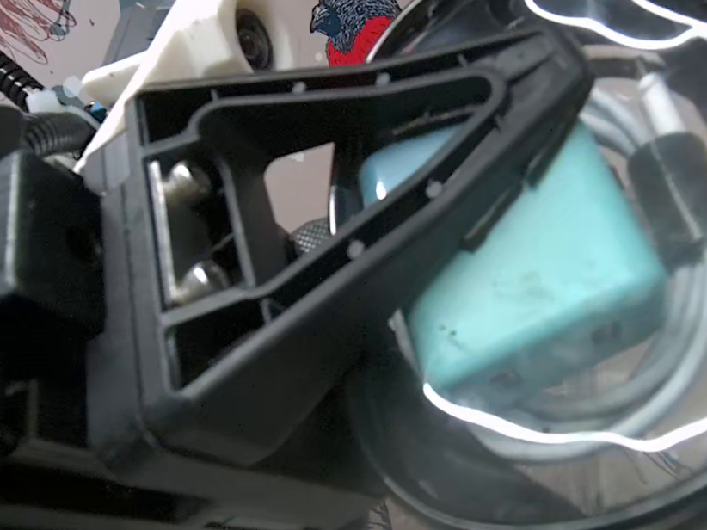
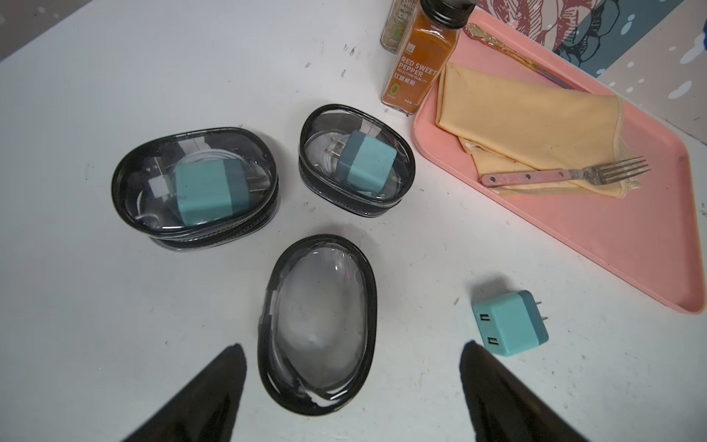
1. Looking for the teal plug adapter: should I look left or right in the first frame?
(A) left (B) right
B
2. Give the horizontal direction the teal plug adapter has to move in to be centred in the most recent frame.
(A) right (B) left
B
